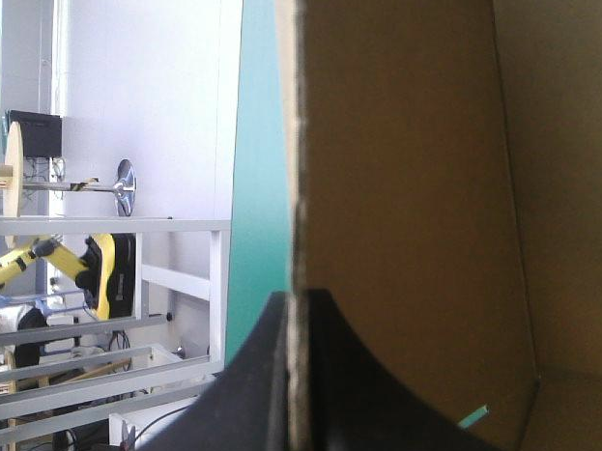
(1) Can you tell how far the spot at pixel (167,324) is from the camera? No need to be exact.
Solution: Around 2.4 m.
(2) Check the photo: how much farther is the spot at pixel (155,400) than the spot at pixel (36,396)? No need to be exact.
Solution: Around 0.3 m.
(3) Tell me if the spot at pixel (362,387) is farther away than the spot at pixel (174,110). (Y/N)
Solution: N.
(4) The spot at pixel (205,94) closer than 1 m to the lens? (Y/N)
Solution: N.
(5) how far away is the spot at pixel (17,55) from the camera in this shot
No need to be exact.
Solution: Around 3.6 m.
(6) How far is the spot at pixel (174,110) to the spot at pixel (362,387)? No need to be exact.
Solution: Around 2.6 m.
